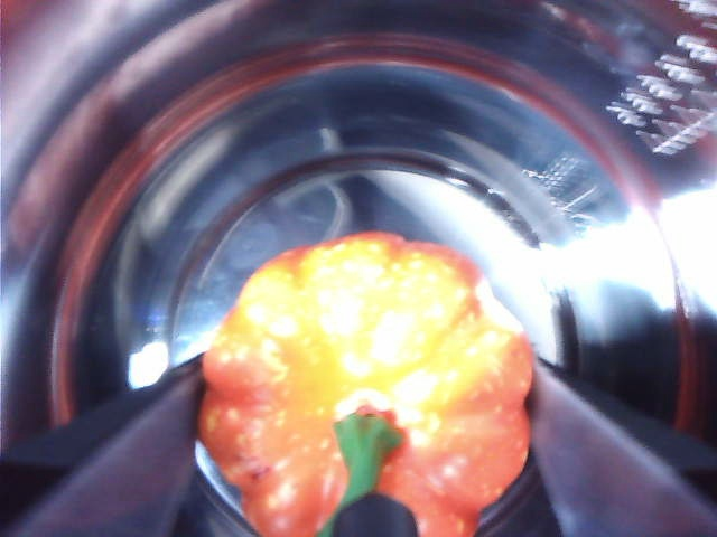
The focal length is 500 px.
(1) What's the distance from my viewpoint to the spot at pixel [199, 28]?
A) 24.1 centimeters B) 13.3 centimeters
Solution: B
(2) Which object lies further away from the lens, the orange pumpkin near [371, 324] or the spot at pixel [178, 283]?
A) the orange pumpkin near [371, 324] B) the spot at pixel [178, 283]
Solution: B
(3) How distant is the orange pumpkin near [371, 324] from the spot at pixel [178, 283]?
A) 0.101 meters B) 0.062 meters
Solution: A
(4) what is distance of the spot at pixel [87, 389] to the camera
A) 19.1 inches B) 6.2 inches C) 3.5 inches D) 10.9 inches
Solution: B
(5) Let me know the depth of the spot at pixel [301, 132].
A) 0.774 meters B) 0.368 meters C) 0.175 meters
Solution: C
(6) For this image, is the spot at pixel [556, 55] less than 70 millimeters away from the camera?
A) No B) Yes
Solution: A
